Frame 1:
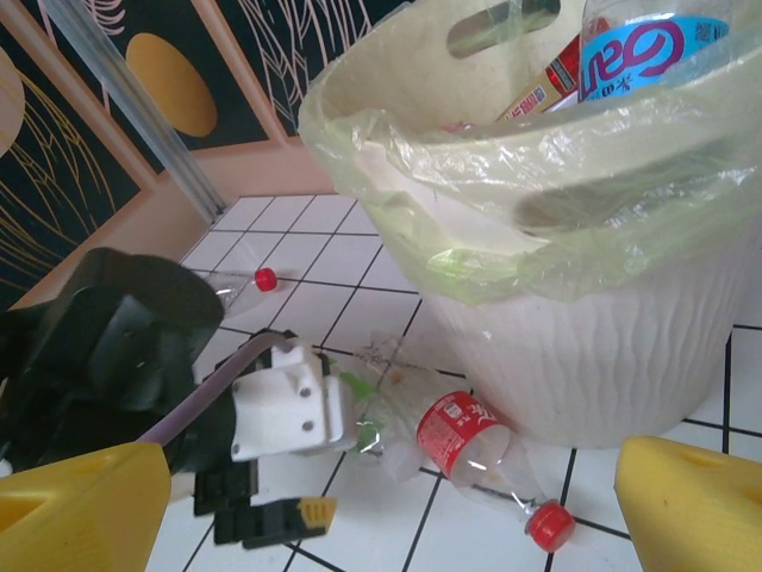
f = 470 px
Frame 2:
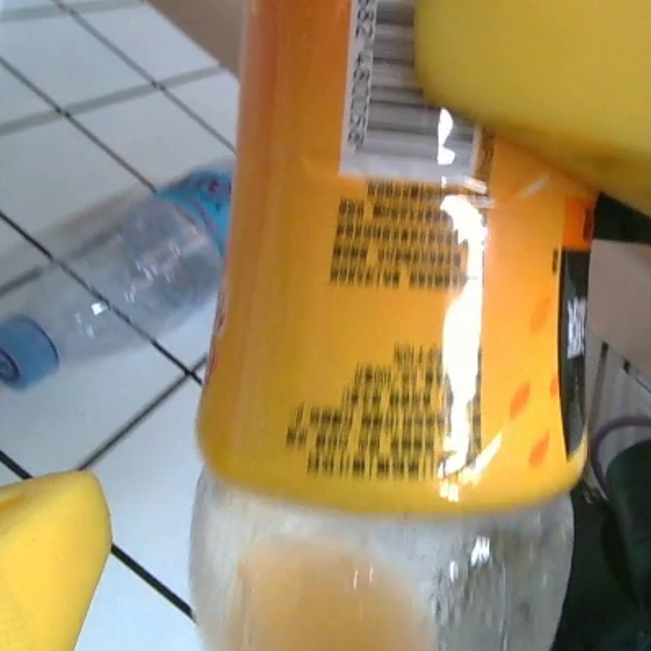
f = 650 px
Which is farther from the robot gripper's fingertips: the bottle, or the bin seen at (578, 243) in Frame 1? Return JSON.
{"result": "bottle"}
